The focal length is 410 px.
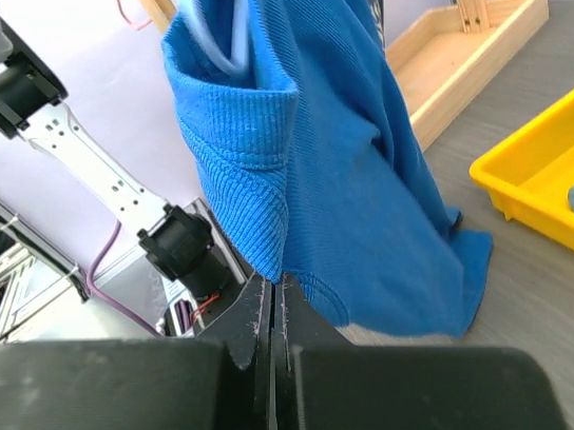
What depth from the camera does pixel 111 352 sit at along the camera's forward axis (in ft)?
0.11

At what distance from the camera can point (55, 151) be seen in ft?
1.62

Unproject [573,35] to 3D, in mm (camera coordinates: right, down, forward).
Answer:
(444, -279, 649)

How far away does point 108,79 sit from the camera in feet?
2.43

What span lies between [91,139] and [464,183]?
0.47 m

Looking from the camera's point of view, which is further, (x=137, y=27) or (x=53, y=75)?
(x=137, y=27)

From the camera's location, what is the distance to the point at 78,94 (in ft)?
2.40

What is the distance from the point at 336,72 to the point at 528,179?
369mm

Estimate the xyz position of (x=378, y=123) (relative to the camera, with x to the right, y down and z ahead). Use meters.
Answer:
(0.053, -0.052, 0.240)

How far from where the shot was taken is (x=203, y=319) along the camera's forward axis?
22.83 inches

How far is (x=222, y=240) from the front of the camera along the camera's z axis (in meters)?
0.71

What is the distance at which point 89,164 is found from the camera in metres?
0.51

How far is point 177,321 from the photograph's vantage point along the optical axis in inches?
24.42

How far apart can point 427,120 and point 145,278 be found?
55.7 centimetres

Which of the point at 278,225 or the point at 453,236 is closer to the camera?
the point at 278,225

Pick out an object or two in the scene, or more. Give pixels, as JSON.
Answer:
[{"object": "fabric", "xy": [313, 135]}]

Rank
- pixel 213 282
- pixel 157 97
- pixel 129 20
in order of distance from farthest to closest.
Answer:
pixel 157 97 → pixel 129 20 → pixel 213 282

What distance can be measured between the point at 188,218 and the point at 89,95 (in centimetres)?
36.7
